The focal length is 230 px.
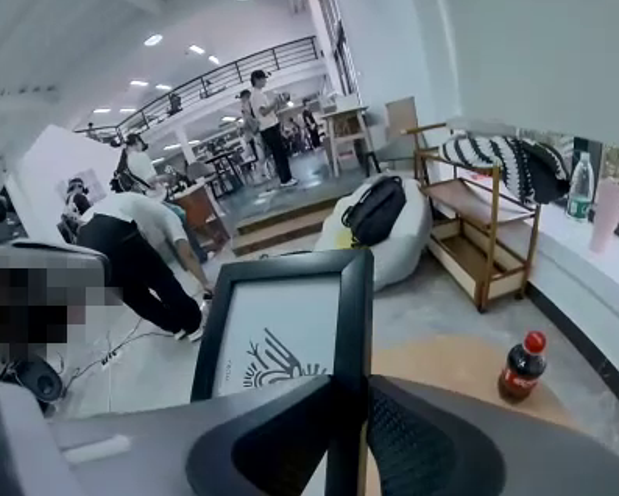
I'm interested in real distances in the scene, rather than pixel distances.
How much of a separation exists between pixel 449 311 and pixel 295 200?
2.22 metres

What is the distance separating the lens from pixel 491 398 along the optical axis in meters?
0.29

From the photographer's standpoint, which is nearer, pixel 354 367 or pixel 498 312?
pixel 354 367

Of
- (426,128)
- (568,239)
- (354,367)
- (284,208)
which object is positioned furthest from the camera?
(284,208)

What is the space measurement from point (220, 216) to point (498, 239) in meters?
3.20

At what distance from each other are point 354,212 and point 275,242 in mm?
1123

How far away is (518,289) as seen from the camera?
2.835 feet

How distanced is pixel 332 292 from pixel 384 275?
1.18 meters

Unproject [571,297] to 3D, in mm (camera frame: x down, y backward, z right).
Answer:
(178, -565, 1015)

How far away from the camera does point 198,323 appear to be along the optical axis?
5.305ft

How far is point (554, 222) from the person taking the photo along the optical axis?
0.68 m

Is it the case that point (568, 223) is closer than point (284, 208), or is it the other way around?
point (568, 223)

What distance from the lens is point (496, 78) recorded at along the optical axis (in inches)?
34.15

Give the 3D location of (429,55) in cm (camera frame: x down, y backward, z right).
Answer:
(-128.7, -118.0, 71.9)

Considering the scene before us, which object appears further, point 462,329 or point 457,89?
point 457,89

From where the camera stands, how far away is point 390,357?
459 millimetres

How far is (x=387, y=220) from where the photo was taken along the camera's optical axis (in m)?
1.37

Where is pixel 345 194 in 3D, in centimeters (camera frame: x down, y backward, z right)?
(-58.3, -248.8, 37.5)

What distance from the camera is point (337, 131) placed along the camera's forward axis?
272.7cm

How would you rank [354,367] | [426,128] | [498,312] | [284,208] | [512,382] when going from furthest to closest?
1. [284,208]
2. [426,128]
3. [498,312]
4. [512,382]
5. [354,367]

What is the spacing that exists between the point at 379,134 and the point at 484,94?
5.300 ft

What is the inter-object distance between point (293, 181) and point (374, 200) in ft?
7.33

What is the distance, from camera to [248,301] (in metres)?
0.14
